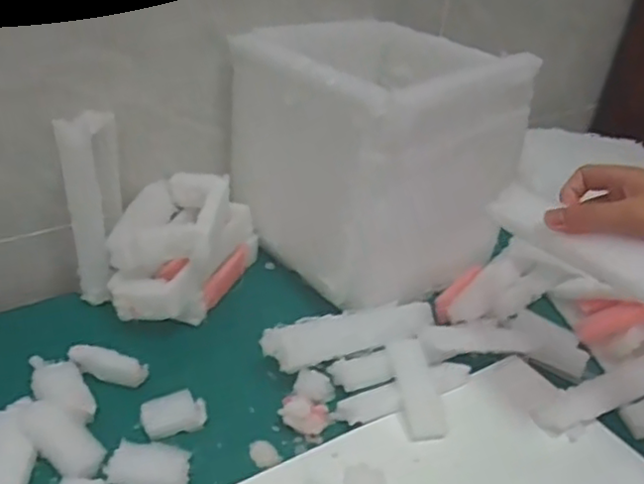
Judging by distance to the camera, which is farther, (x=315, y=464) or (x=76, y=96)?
(x=76, y=96)

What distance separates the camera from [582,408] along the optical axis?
0.54 meters

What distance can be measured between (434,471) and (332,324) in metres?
0.15

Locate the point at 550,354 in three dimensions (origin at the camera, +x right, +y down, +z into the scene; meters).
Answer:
(0.210, 0.104, 0.613)

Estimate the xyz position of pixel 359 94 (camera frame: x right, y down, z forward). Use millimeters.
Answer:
(29, -116, 524)

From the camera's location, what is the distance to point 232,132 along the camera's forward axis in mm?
683

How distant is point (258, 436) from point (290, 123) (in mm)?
264

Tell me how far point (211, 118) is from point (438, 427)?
37.4 cm

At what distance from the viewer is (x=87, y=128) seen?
54.5cm

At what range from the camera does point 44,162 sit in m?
0.60

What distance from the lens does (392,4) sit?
2.486 ft

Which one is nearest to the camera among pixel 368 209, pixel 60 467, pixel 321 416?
pixel 60 467

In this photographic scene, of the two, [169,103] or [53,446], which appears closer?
[53,446]

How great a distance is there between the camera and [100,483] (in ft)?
1.46

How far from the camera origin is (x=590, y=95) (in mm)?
1081

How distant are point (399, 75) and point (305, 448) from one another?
1.367 ft

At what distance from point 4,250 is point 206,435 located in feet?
0.90

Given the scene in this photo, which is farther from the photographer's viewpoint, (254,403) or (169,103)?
(169,103)

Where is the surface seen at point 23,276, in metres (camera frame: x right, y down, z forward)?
(-0.286, 0.033, 0.638)

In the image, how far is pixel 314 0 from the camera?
2.305 feet

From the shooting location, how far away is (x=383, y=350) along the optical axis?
0.56 meters

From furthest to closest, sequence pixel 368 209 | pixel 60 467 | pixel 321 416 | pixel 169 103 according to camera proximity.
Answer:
pixel 169 103
pixel 368 209
pixel 321 416
pixel 60 467

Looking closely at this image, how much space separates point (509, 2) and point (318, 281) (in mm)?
472
